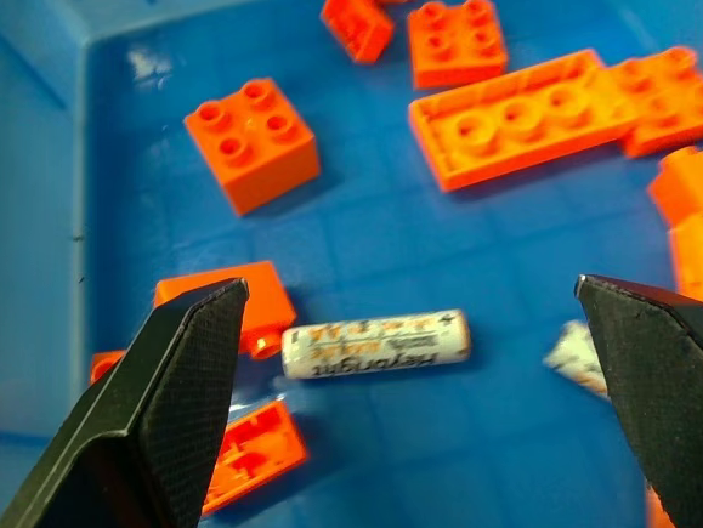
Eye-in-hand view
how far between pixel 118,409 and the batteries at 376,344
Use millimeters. They're about 80 millimeters apart.
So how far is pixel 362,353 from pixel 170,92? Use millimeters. About 130 millimeters, straight-line.
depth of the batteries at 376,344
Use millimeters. The depth is 131 millimeters.
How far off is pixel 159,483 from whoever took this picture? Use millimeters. Roughly 61 millimeters.
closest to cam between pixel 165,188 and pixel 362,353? I'd say pixel 362,353.
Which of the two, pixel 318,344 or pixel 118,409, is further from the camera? Pixel 318,344 is deeper.
